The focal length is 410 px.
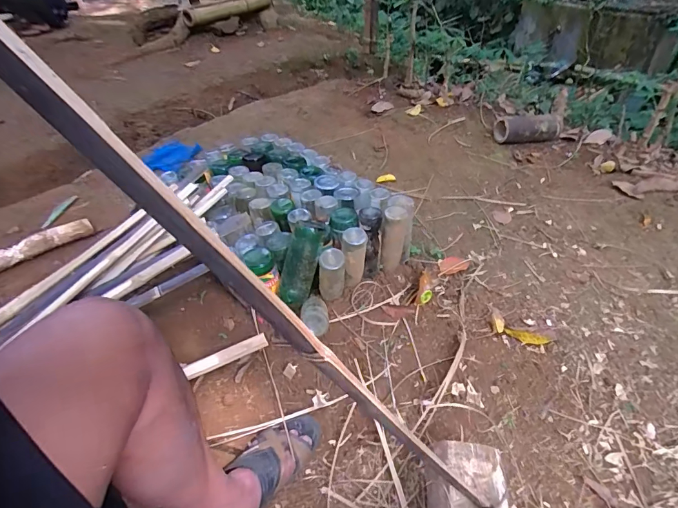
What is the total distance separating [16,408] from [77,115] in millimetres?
301

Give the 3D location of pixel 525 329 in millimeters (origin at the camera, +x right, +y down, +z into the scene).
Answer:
(444, 178, 953)

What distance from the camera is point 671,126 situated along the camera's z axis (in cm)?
218.0

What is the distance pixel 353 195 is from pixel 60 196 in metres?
1.25

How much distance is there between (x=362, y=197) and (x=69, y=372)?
0.81m

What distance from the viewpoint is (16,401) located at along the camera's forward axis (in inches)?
15.50

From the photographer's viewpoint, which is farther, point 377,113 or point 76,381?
point 377,113

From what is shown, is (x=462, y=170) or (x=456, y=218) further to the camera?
(x=462, y=170)

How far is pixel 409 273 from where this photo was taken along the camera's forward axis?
1.10 metres

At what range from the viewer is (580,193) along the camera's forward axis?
138.2cm

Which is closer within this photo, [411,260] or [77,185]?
[411,260]

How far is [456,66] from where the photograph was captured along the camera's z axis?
100.65 inches

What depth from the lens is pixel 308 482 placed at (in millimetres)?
749

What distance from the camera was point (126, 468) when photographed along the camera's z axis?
1.642 feet

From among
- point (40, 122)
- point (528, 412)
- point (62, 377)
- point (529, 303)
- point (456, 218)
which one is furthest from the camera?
point (40, 122)

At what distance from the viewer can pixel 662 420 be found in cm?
78.0

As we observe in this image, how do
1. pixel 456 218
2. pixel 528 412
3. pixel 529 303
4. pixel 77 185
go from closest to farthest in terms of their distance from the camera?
pixel 528 412 < pixel 529 303 < pixel 456 218 < pixel 77 185

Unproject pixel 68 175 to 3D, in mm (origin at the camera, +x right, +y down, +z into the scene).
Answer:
(-1261, -369, 1955)

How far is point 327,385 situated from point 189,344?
36.1cm

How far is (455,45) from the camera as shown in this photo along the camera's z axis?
2.02 meters

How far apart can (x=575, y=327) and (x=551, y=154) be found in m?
0.94

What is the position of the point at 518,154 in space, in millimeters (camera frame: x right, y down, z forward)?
(716, -397, 1597)

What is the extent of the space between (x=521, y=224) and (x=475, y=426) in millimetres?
701
